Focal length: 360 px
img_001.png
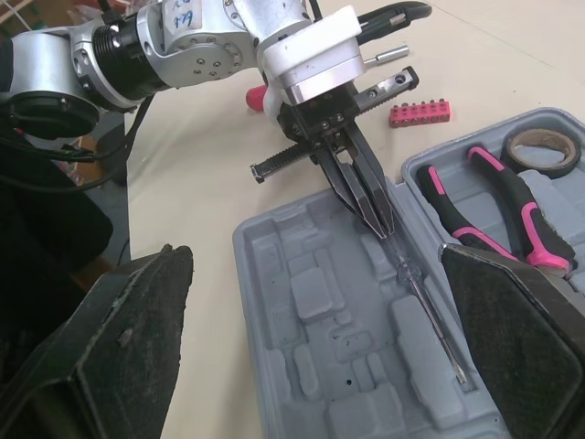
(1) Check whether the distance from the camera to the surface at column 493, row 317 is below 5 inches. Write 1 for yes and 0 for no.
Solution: 1
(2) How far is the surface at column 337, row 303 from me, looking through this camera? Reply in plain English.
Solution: I'd estimate 8.2 inches.
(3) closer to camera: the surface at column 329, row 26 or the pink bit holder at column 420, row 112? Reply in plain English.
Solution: The surface at column 329, row 26 is the nearer one.
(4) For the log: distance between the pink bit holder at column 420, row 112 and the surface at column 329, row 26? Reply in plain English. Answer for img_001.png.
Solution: They're about 6.3 inches apart.
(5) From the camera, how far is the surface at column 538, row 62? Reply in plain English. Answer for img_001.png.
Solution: 12.0 inches or so.
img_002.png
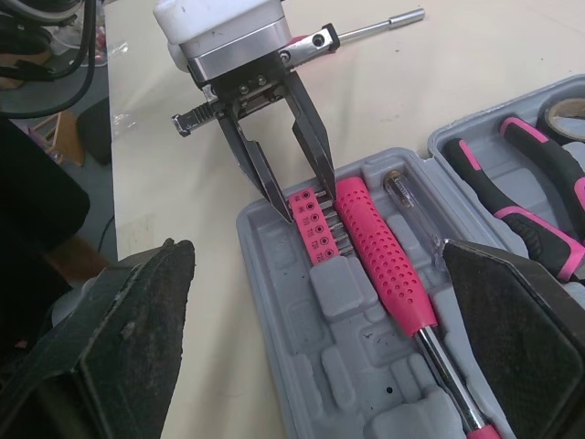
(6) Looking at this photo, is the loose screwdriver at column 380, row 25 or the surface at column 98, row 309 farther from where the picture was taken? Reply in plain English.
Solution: The loose screwdriver at column 380, row 25 lies farther out.
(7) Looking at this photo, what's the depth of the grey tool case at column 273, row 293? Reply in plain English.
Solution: I'd estimate 7.7 inches.
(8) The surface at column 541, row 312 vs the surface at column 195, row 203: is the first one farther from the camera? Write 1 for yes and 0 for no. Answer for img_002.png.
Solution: 0
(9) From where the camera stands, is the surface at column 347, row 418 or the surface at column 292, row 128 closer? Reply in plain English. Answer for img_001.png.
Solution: The surface at column 347, row 418.
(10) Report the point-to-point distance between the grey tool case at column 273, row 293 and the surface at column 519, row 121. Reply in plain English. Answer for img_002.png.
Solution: Looks like 7.0 inches.
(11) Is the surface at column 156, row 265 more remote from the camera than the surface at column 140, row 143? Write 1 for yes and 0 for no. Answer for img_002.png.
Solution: 0
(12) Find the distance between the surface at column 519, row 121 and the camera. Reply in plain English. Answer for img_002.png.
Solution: It's roughly 8.3 inches from the lens.
